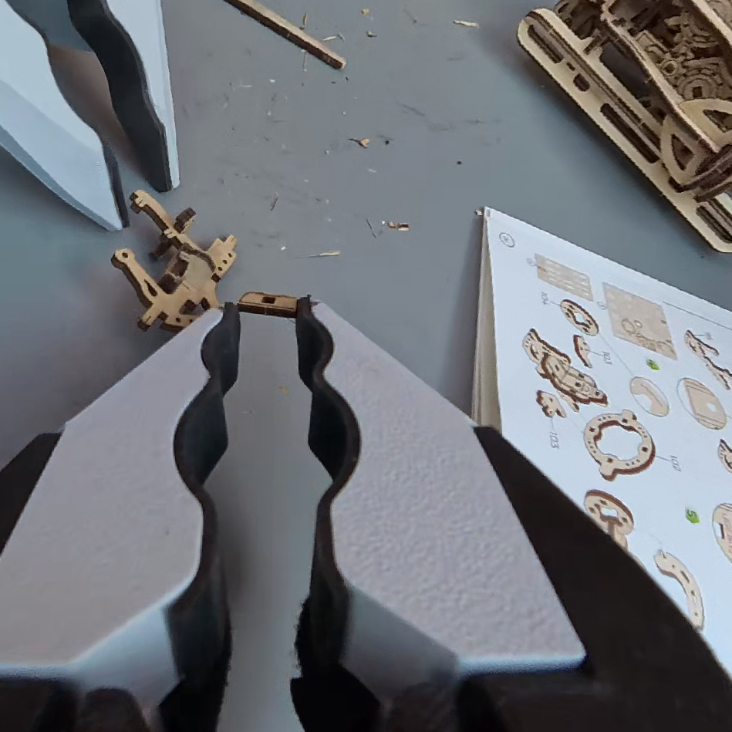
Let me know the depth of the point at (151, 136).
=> Estimated at 167 mm.
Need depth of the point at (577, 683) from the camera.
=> About 66 mm.
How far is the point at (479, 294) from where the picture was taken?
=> Somewhere near 222 mm.
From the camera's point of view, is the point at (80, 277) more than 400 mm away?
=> no
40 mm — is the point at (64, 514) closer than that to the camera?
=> no
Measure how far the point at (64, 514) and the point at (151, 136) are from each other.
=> That's roughly 125 mm.
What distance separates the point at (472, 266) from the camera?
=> Estimated at 226 mm.
